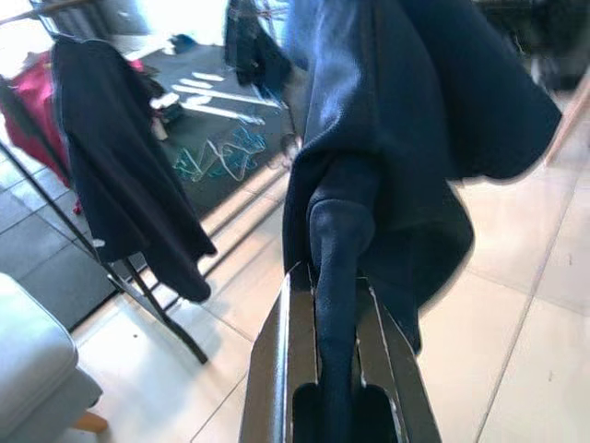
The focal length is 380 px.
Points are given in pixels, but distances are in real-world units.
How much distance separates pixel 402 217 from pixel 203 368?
1059mm

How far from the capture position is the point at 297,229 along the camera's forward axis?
0.327 feet

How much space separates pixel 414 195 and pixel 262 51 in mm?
1077

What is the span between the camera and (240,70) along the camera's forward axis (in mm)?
1047

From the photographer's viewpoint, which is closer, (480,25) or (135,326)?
(480,25)

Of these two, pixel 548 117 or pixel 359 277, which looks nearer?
pixel 359 277

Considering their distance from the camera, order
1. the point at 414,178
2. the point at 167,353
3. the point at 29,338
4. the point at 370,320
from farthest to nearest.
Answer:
the point at 167,353 > the point at 29,338 > the point at 414,178 > the point at 370,320

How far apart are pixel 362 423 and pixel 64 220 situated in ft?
3.689

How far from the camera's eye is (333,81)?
107 millimetres

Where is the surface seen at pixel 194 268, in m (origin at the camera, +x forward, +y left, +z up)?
(1.033, 0.283, -0.131)

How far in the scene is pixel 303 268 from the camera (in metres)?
0.091

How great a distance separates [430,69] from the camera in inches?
4.37

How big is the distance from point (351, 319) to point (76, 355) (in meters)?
0.893

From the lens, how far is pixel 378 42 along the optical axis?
0.344 feet

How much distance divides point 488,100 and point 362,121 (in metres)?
0.052

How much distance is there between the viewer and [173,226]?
918 mm

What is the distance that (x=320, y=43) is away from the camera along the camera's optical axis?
118 millimetres

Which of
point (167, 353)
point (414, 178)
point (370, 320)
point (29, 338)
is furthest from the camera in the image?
point (167, 353)

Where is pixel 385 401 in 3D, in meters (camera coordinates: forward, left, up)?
(0.062, -0.015, -0.030)

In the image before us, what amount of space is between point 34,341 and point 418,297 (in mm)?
886

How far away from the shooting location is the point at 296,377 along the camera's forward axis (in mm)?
63

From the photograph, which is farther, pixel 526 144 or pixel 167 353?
pixel 167 353

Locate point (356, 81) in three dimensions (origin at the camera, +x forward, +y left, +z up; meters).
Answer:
(0.100, -0.016, 0.037)
